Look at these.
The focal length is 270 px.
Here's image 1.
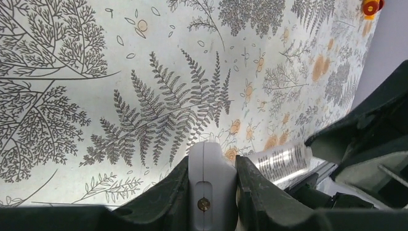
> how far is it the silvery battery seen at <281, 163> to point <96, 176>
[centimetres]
12.9 centimetres
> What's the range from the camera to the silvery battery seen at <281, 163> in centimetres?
18.1 centimetres
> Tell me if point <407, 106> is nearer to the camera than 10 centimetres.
no
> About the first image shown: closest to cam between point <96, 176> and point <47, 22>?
point <47, 22>
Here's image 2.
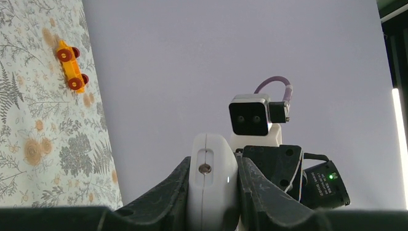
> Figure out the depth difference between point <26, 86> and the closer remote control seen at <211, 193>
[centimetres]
38.1 centimetres
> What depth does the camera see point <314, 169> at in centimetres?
30.7 centimetres
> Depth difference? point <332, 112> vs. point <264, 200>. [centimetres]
77.1 centimetres
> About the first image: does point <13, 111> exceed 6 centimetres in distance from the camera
yes
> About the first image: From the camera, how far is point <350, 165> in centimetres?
15.6 centimetres
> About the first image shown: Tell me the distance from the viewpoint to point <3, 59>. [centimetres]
13.3 centimetres
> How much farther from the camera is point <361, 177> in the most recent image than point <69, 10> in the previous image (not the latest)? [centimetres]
70.1 centimetres
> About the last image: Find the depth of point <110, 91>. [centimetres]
85.6 centimetres
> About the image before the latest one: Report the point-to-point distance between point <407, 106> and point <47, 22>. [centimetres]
25.2 centimetres
